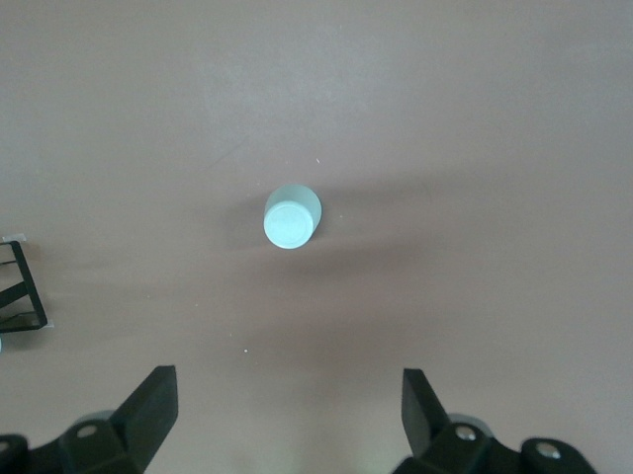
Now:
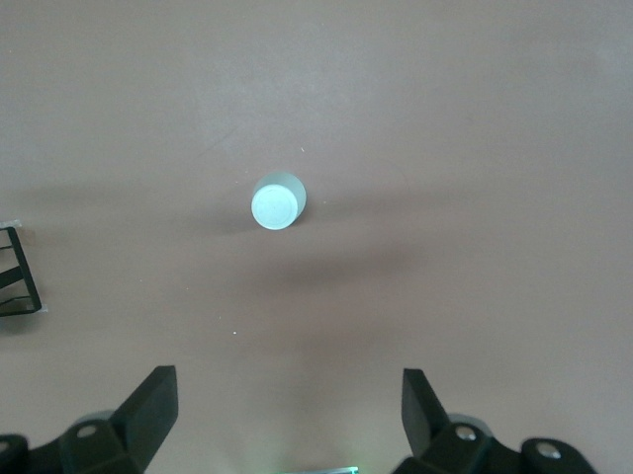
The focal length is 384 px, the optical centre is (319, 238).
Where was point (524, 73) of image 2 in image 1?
[559, 77]
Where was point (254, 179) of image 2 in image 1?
[267, 191]
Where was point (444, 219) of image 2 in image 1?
[468, 234]
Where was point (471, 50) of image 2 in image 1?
[501, 53]
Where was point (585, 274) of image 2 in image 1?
[619, 291]
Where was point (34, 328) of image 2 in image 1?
[40, 343]
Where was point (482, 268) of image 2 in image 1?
[508, 285]
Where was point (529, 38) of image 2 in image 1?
[566, 38]
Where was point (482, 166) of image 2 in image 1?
[510, 177]
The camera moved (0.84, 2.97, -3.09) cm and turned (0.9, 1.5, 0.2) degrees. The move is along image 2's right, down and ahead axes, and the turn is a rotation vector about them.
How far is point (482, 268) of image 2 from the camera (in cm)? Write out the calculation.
Match in image 1: (508, 285)
Lens distortion: small
Corrected for the turn = (508, 285) rotated by (-0.9, -1.5, -0.2) degrees = (496, 290)
Shift in y = 290 - 268 = 22 px
Pixels from centre = 290 - 238 = 52 px
Depth = (focal length * move down - pixels from centre * move ahead) / shift = (384 * 2.97 - 52 * (-3.09)) / 22 = (1140.48 - (-160.68)) / 22 = 1301.16 / 22 = 59.1 cm
